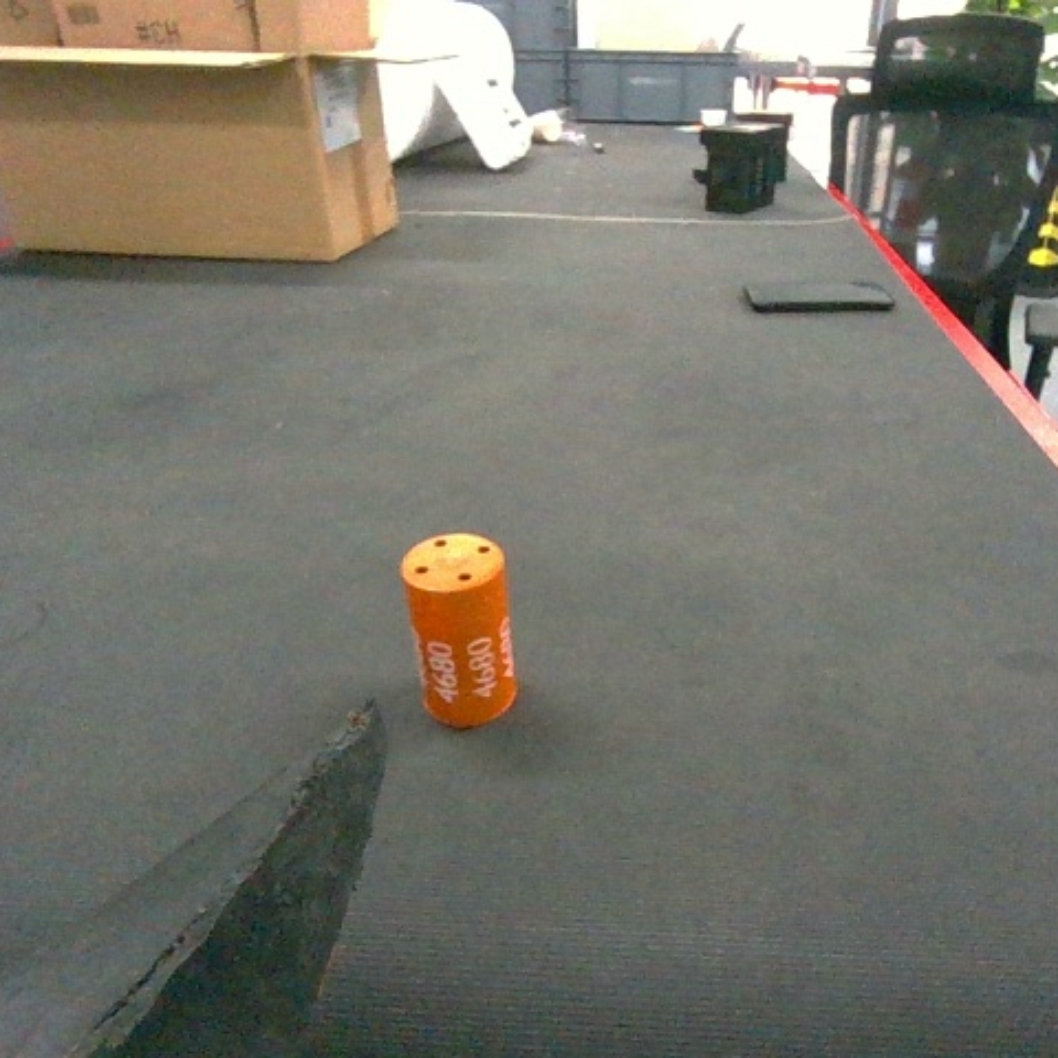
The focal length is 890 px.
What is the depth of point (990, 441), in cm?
72.4
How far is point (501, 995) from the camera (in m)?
0.314
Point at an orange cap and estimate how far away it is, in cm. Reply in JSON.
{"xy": [457, 629], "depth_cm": 38.3}
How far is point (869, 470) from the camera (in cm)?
67.2
